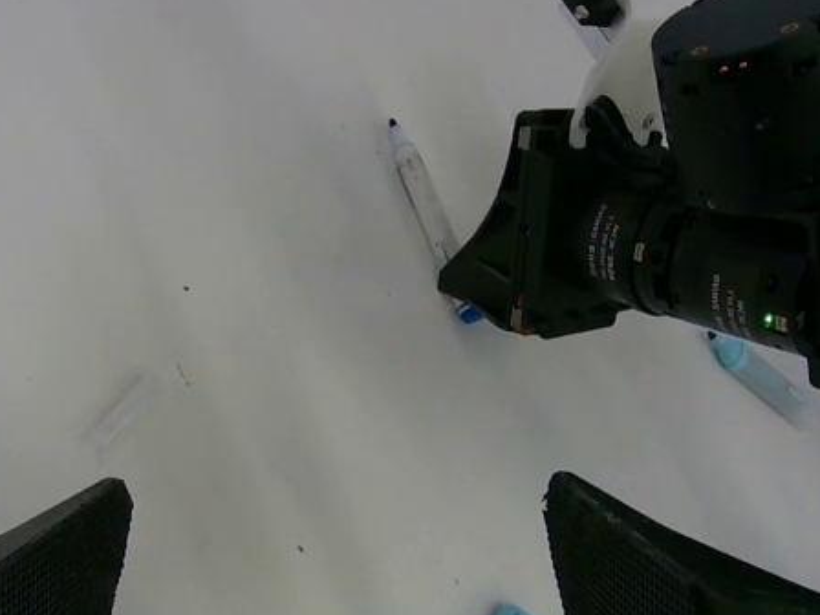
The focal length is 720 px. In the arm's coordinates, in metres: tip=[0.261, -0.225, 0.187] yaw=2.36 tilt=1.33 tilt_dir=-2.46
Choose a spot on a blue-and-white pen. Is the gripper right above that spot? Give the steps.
Blue-and-white pen: pixel (409, 161)
Spot straight below the gripper: (169, 610)
Gap right in the image: about 0.118 m
Gap up in the image: about 0.273 m
Image right, in the arm's axes = (cos(yaw), sin(yaw)) = (cos(2.36), sin(2.36)) = (-0.710, 0.704)
Image up, in the arm's axes = (-sin(yaw), cos(yaw)) = (-0.704, -0.710)
Move = gap right * image right + gap up * image up = 0.118 * (-0.710, 0.704) + 0.273 * (-0.704, -0.710) = (-0.276, -0.111) m
Target = tip + move = (0.261, -0.225) + (-0.276, -0.111) = (-0.015, -0.336) m
Length of the move = sqrt((-0.276)^2 + (-0.111)^2) = 0.297 m
Lined up (within 0.02 m)? 0.297 >= 0.02, so no
